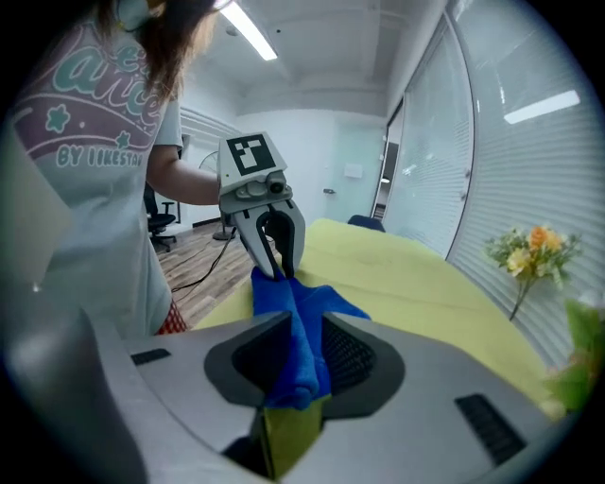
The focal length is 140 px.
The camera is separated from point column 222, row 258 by 1.68 m.
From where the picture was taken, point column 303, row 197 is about 2.56 m away.
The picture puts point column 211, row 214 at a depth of 2.78 m.
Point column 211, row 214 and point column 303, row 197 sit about 2.09 m from each other.
